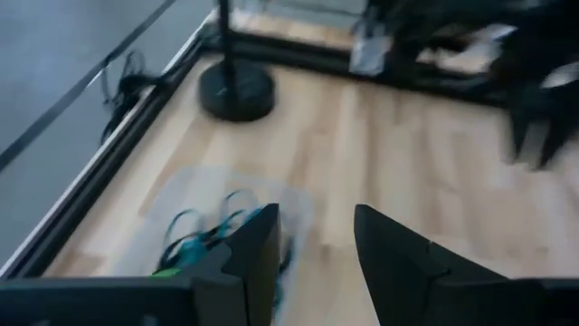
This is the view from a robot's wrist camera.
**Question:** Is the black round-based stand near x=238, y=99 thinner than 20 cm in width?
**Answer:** Yep

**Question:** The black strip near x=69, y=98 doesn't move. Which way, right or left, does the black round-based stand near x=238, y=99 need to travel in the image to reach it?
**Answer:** left

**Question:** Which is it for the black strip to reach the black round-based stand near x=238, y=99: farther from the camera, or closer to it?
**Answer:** closer

